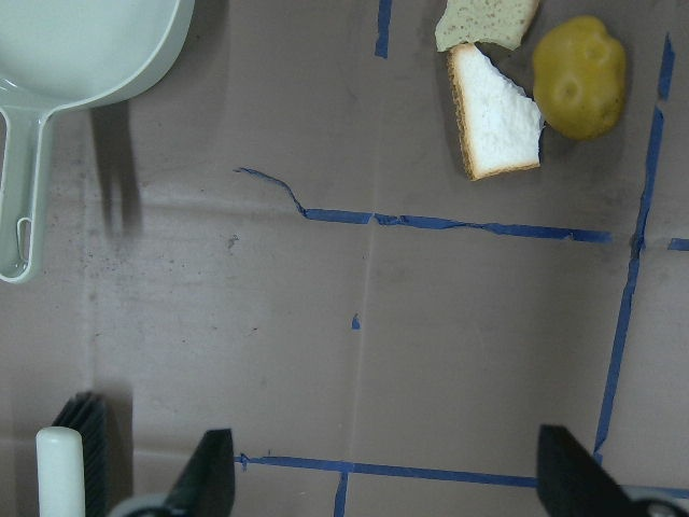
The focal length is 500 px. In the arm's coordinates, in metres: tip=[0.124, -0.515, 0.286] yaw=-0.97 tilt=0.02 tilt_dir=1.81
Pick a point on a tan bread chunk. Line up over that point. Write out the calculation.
Tan bread chunk: pixel (501, 22)
Where the gripper would land: (367, 289)
Offset right in the picture ≈ 0.110 m
Offset up in the picture ≈ 0.218 m
Picture right, in the arm's axes = (cos(yaw), sin(yaw)) = (cos(-0.97), sin(-0.97)) = (0.565, -0.825)
Picture up, in the arm's axes = (-sin(yaw), cos(yaw)) = (0.825, 0.565)
Move = offset right × picture right + offset up × picture up = 0.110 × (0.565, -0.825) + 0.218 × (0.825, 0.565) = (0.242, 0.032) m
New position = tip + move = (0.124, -0.515) + (0.242, 0.032) = (0.366, -0.483) m
Distance to move = √(0.242² + 0.032²) = 0.244 m
Lined up before the move (within 0.02 m)? 0.244 ≥ 0.02, so no
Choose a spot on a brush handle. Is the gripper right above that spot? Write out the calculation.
Brush handle: pixel (58, 444)
Where the gripper would land: (367, 289)
Offset right in the picture ≈ -0.263 m
Offset up in the picture ≈ -0.119 m
Picture right, in the arm's axes = (cos(yaw), sin(yaw)) = (cos(-0.97), sin(-0.97)) = (0.565, -0.825)
Picture up, in the arm's axes = (-sin(yaw), cos(yaw)) = (0.825, 0.565)
Move = offset right × picture right + offset up × picture up = -0.263 × (0.565, -0.825) + (-0.119) × (0.825, 0.565) = (-0.247, 0.150) m
New position = tip + move = (0.124, -0.515) + (-0.247, 0.150) = (-0.123, -0.365) m
Distance to move = √((-0.247)² + 0.150²) = 0.289 m
Lined up (within 0.02 m)? 0.289 ≥ 0.02, so no
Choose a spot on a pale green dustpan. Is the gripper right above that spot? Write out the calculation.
Pale green dustpan: pixel (72, 54)
Where the gripper would land: (367, 289)
Offset right in the picture ≈ -0.245 m
Offset up in the picture ≈ 0.208 m
Picture right, in the arm's axes = (cos(yaw), sin(yaw)) = (cos(-0.97), sin(-0.97)) = (0.565, -0.825)
Picture up, in the arm's axes = (-sin(yaw), cos(yaw)) = (0.825, 0.565)
Move = offset right × picture right + offset up × picture up = -0.245 × (0.565, -0.825) + 0.208 × (0.825, 0.565) = (0.033, 0.320) m
New position = tip + move = (0.124, -0.515) + (0.033, 0.320) = (0.157, -0.195) m
Distance to move = √(0.033² + 0.320²) = 0.322 m
Lined up (within 0.02 m)? 0.322 ≥ 0.02, so no
